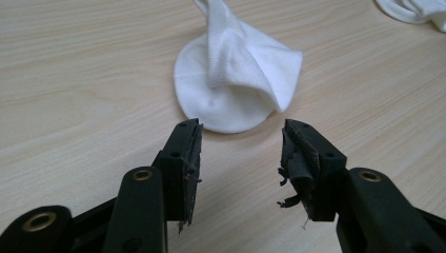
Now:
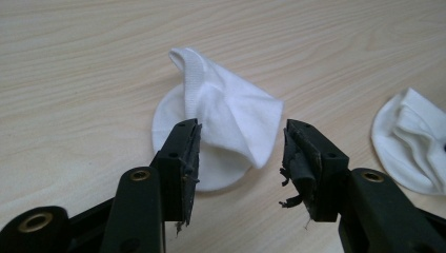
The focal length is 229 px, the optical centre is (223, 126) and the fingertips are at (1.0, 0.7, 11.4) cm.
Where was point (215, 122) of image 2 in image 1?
[239, 62]
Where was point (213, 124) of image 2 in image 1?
[237, 64]
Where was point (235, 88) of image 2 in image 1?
[255, 38]
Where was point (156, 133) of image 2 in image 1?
[178, 78]
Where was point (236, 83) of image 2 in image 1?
[256, 35]
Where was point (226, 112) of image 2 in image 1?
[249, 55]
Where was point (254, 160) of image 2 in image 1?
[277, 101]
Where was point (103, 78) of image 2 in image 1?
[122, 31]
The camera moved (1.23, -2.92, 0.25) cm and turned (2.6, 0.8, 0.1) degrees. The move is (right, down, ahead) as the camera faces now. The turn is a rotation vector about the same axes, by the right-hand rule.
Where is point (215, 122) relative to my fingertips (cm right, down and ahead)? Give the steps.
Match in image 1: (239, 62)
Lens distortion: small
With the camera's turn undone = (239, 62) rotated by (-2.6, -0.8, -0.1) degrees = (236, 73)
Shift in y = 73 - 122 = -49 px
Pixels from centre = 73 - 126 = -53 px
Depth = (focal length * move down - pixels from centre * move ahead) / shift = (229 * (-2.92) - (-53) * 0.25) / (-49) = (-668.68 - (-13.25)) / (-49) = -655.43 / (-49) = 13.4 cm
Right of the camera = (x - centre x) * depth / focal length = (215 - 223) * 13.4 / 229 = -0.5 cm
Down from the camera = (y - centre y) * depth / focal length = (122 - 126) * 13.4 / 229 = -0.2 cm
Offset = (right, down, depth) - fingertips = (-0.5, -0.2, 13.4) - (1.0, 0.7, 11.4) = (-1.5, -0.9, 2.0) cm
Would the fingertips close on that exact spot? no
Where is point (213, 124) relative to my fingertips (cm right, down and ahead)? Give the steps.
Match in image 1: (237, 64)
Lens distortion: small
With the camera's turn undone = (237, 64) rotated by (-2.6, -0.8, -0.1) degrees = (234, 75)
Shift in y = 75 - 124 = -49 px
Pixels from centre = 75 - 126 = -51 px
Depth = (focal length * move down - pixels from centre * move ahead) / shift = (229 * (-2.92) - (-51) * 0.25) / (-49) = (-668.68 - (-12.75)) / (-49) = -655.93 / (-49) = 13.4 cm
Right of the camera = (x - centre x) * depth / focal length = (213 - 223) * 13.4 / 229 = -0.6 cm
Down from the camera = (y - centre y) * depth / focal length = (124 - 126) * 13.4 / 229 = -0.1 cm
Offset = (right, down, depth) - fingertips = (-0.6, -0.1, 13.4) - (1.0, 0.7, 11.4) = (-1.6, -0.8, 2.0) cm
Would the fingertips close on that exact spot? no
